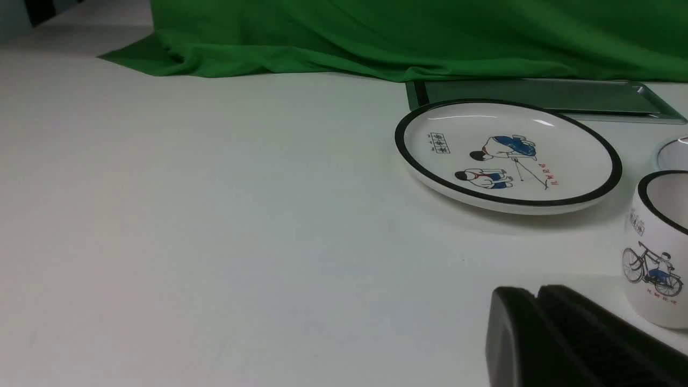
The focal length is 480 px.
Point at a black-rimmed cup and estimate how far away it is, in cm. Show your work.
Position in the image: (656, 249)
Edges: (654, 172), (654, 323)
Size in the image = 323 - 172 = 151 px
Actual size ≈ 8.9 cm
Depth = focal length · actual size / size in the image = 480 · 8.9 / 151 = 28.3 cm
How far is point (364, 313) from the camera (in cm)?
29.4
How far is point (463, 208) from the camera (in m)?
0.384
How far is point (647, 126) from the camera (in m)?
0.516
